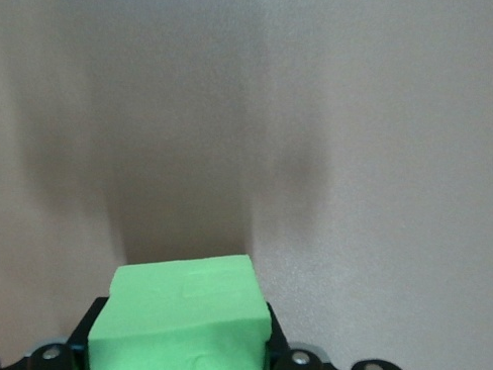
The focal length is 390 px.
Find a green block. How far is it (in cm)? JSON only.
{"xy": [179, 336], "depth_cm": 12.0}
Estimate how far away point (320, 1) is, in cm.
16.9
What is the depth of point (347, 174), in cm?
18.1
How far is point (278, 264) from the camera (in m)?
0.19
